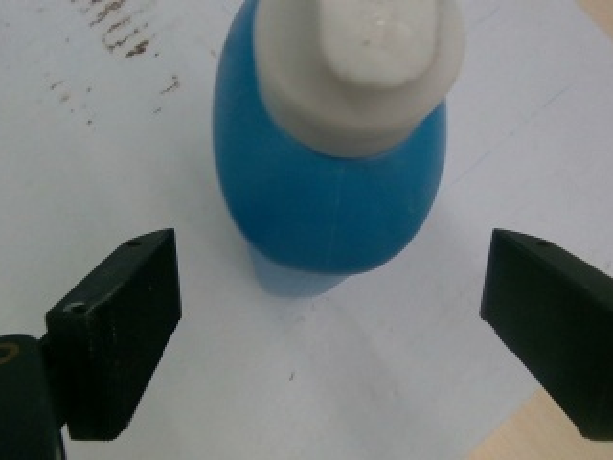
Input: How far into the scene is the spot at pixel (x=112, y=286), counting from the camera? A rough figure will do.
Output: 3 in.
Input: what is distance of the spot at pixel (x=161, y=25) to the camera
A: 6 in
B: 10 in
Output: B
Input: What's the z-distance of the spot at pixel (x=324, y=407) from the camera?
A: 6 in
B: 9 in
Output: B
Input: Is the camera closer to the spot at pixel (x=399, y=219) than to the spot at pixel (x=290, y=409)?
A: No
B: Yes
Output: B
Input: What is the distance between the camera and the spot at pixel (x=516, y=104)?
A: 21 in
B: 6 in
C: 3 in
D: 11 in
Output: D
